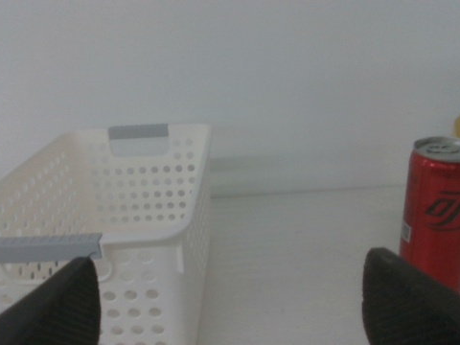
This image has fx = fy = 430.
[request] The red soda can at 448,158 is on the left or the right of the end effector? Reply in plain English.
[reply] Relative to my fingers, the red soda can at 448,158 is on my right.
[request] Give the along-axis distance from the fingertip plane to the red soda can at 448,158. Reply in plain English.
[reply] In the pointing direction, the distance still to close between the jaws and the red soda can at 448,158 is 21.2 cm.
